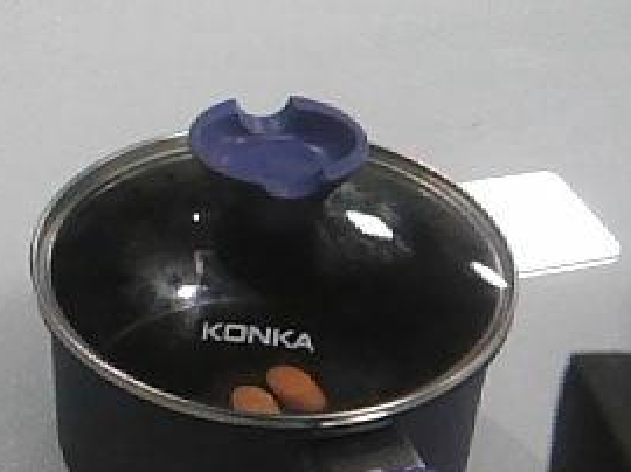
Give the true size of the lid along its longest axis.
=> 170 mm
